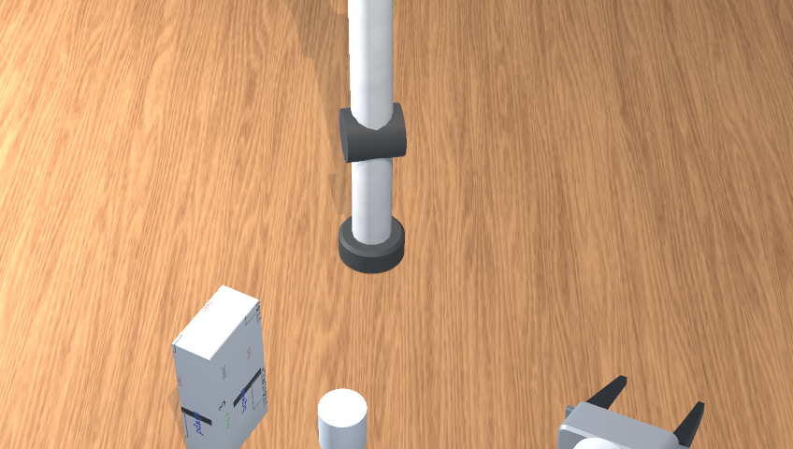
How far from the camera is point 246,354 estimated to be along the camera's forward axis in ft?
4.270

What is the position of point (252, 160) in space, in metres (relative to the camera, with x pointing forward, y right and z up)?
(1.694, -0.182, 0.081)

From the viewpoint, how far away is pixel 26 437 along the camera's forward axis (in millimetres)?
1373

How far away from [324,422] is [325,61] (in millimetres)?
669

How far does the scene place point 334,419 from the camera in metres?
1.332

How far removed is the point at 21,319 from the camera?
149.1cm

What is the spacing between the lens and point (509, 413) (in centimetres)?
140.7

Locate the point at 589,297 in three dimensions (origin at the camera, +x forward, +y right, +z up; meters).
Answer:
(1.531, 0.221, -0.084)

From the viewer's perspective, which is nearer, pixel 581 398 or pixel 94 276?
pixel 581 398

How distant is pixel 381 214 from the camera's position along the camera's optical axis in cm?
150.8

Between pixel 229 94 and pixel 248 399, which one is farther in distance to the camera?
pixel 229 94

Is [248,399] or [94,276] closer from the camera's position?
[248,399]

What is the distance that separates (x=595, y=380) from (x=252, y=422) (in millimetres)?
372

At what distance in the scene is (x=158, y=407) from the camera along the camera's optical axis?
1.405 metres

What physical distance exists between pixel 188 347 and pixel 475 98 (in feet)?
2.266

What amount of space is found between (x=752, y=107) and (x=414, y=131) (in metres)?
0.458

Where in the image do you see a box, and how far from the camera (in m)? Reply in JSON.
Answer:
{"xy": [222, 371], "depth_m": 1.263}

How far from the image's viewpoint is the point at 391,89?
1.405 metres
